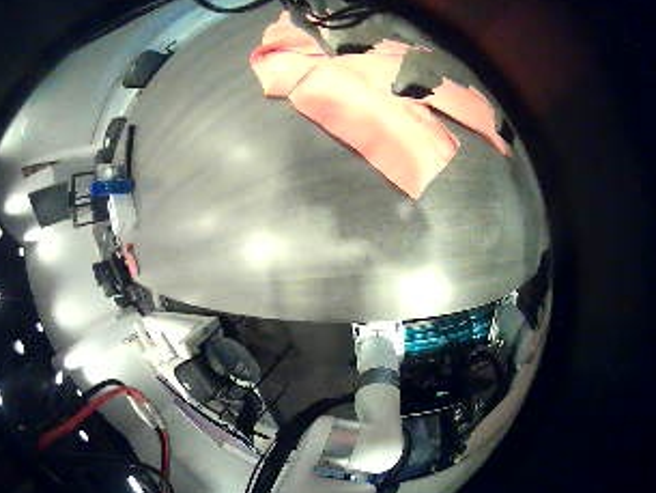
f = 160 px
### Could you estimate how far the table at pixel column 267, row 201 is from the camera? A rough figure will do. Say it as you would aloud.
Thirty centimetres.

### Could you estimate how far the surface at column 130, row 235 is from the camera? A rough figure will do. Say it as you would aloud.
Forty-three centimetres.

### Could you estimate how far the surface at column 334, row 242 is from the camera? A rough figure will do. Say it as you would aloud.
Thirty centimetres.

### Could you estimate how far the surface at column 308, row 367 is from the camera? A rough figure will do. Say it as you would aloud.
One hundred thirty-five centimetres.

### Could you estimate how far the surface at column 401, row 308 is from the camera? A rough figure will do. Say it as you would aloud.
Thirty centimetres.

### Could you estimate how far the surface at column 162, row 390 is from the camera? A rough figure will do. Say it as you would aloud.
One hundred twenty centimetres.

